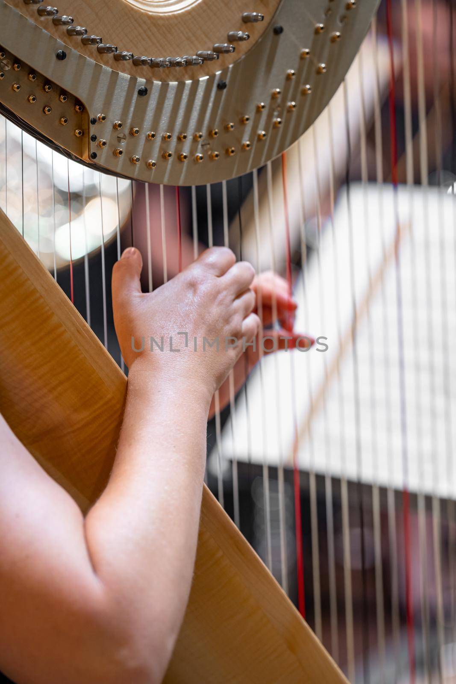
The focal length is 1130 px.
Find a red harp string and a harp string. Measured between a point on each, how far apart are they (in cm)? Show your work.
Red harp string: pixel (295, 422), depth ≈ 84.0 cm
Harp string: pixel (386, 354), depth ≈ 86.2 cm
Offset in the image plane ≈ 8.6 cm
Depth offset = 86.2 - 84.0 = 2.2 cm
Total distance = √(offset in the image plane² + depth offset²) = √(8.6² + 2.2²) = 8.9 cm
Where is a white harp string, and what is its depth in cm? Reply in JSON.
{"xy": [372, 395], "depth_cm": 80.5}
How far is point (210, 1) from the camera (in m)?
0.611
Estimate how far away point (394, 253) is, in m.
0.985
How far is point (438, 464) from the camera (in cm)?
100.7
